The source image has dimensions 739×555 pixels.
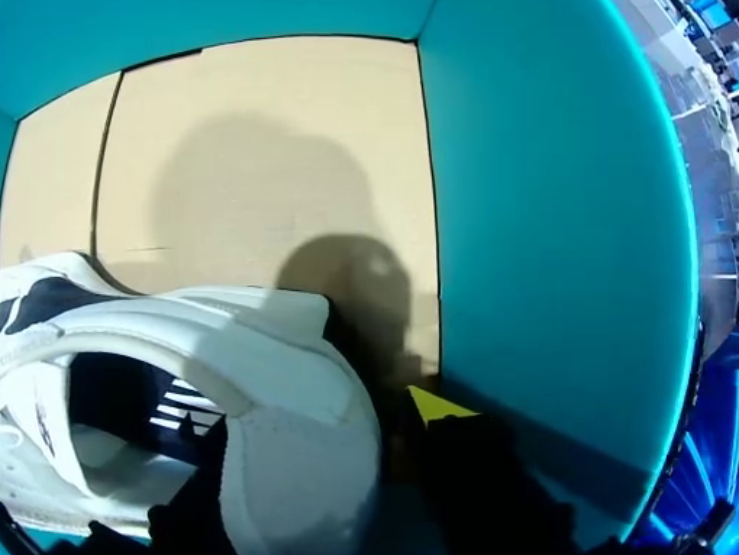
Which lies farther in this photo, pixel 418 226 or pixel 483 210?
pixel 418 226

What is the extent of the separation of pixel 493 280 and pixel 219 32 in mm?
212

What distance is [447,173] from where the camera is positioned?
151 mm

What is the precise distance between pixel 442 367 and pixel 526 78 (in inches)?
5.79

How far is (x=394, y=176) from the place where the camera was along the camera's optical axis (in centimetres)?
16.4

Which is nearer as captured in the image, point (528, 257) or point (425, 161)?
point (528, 257)

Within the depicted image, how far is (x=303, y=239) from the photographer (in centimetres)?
15.5

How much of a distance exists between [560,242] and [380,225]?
9.9 centimetres

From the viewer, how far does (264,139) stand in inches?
5.94

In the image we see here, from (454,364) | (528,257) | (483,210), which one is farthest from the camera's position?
(454,364)

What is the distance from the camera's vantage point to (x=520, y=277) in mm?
99

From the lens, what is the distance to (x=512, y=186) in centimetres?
10.0

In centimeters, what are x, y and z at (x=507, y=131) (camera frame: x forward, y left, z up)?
(9.7, -5.2, 5.4)

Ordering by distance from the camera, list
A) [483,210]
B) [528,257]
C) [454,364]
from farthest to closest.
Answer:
1. [454,364]
2. [483,210]
3. [528,257]

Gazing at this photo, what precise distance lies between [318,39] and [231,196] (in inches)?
4.67

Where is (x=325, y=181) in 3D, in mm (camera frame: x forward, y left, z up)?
(157, 23, 51)

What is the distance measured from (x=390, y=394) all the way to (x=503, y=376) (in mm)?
73

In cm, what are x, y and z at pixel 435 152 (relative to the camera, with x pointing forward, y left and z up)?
(16.1, -3.8, 7.0)

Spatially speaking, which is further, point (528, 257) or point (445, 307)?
point (445, 307)

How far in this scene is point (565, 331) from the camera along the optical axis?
0.08 meters

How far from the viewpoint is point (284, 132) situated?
0.501 feet

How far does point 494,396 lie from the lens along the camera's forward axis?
4.49 inches

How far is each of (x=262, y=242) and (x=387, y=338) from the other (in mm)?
83
